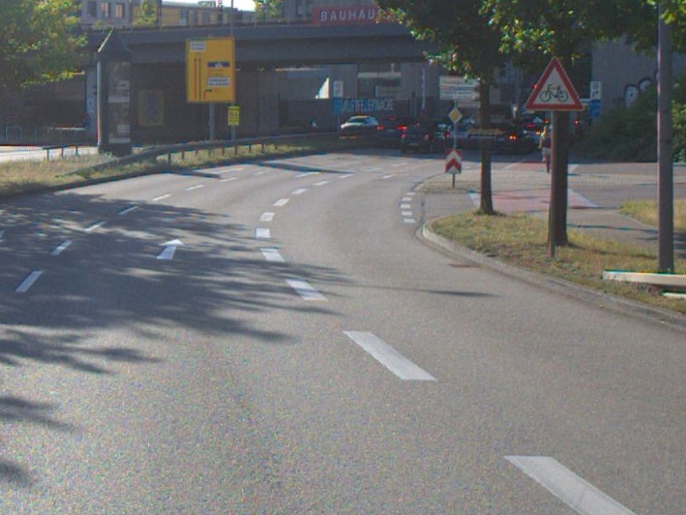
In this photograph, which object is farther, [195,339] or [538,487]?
[195,339]

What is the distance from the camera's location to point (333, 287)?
1876 centimetres

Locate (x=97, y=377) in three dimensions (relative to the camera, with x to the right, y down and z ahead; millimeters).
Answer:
(-1715, 802, 10876)

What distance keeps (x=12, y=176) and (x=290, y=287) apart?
30.0m

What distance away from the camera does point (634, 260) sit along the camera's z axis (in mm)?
21945

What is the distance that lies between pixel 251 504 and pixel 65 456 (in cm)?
133

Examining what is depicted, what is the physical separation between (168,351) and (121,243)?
43.9 ft

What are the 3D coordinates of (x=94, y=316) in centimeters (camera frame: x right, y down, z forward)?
(-237, 54, 1484)

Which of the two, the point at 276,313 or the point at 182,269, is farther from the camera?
the point at 182,269

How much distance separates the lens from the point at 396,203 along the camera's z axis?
4229 centimetres

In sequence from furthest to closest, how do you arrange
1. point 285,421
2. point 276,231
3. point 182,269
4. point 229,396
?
point 276,231 → point 182,269 → point 229,396 → point 285,421

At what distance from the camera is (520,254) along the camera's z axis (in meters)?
23.5

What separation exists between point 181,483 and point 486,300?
10638 mm

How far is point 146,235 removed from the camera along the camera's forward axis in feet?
91.0

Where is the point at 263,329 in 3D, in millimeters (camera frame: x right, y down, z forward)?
(-724, 624, 14372)

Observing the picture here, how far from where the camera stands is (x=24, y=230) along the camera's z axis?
2759 centimetres

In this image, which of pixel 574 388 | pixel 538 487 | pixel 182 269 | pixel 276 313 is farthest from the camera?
pixel 182 269

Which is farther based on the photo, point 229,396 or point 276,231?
point 276,231

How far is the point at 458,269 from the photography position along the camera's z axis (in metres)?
22.6

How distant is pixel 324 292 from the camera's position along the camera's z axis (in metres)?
18.1

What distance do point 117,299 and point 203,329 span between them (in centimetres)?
275

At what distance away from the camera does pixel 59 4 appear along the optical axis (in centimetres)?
4886

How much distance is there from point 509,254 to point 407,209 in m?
17.1
